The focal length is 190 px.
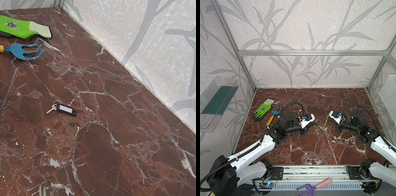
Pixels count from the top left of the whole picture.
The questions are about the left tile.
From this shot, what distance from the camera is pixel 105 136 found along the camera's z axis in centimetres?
43.2

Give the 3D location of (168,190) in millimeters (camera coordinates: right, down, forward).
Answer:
(128, 167, 407)

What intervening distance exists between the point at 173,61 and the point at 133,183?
35.0cm

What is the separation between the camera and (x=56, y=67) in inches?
20.68

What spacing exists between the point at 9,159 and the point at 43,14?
56.9cm

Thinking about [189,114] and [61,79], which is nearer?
[61,79]

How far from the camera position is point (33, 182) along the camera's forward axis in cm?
29.8

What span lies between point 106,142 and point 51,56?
285 millimetres

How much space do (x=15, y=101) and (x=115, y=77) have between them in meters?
0.309

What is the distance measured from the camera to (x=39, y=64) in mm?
505

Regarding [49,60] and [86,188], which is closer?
[86,188]

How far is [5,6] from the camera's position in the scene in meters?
0.693

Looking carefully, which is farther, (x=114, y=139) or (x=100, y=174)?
(x=114, y=139)

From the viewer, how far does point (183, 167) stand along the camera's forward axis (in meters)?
0.463

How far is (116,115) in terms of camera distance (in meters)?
0.489

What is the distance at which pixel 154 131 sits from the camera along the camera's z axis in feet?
1.649

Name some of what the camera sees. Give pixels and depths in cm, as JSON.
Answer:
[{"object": "blue hand rake", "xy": [12, 49], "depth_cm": 49.4}, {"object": "desk", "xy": [132, 148], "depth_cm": 44.0}, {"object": "black fob", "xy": [63, 110], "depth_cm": 42.6}]

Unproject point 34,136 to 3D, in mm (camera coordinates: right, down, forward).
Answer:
(-125, 72, 355)
